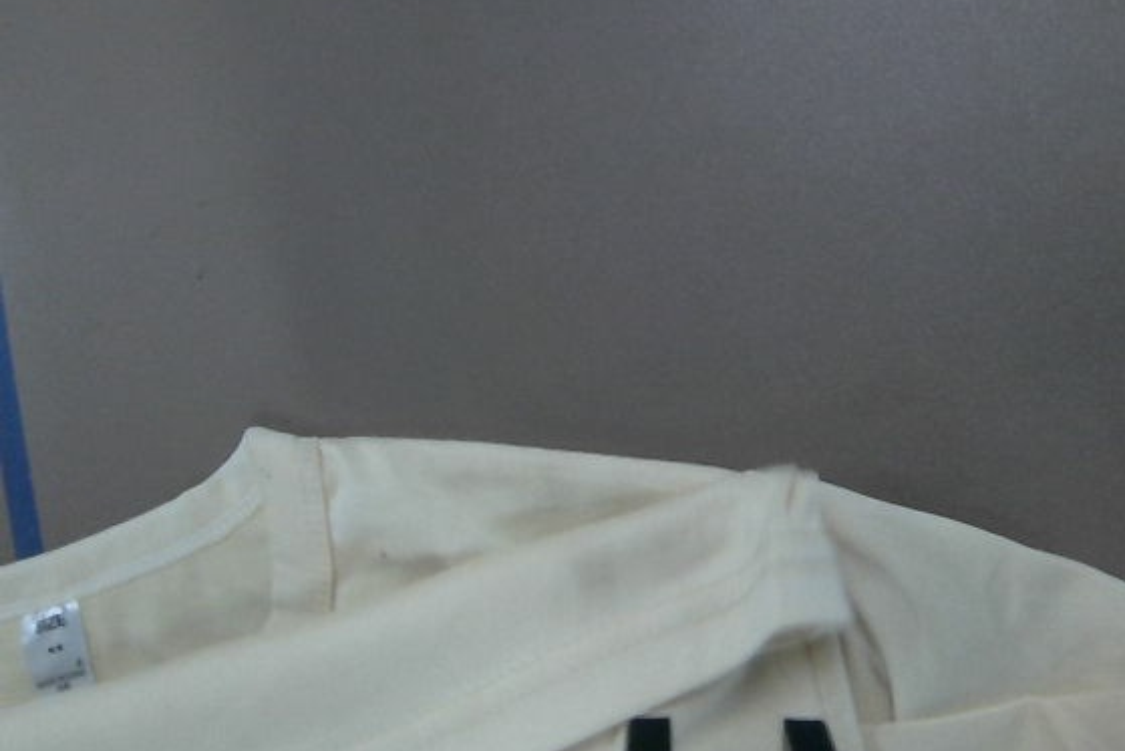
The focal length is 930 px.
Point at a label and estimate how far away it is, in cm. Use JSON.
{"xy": [55, 651], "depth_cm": 26.2}
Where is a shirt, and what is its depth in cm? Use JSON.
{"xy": [347, 596], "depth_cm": 24.2}
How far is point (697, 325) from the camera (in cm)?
23.1
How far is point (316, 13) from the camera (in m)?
0.270
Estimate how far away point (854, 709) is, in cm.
20.1
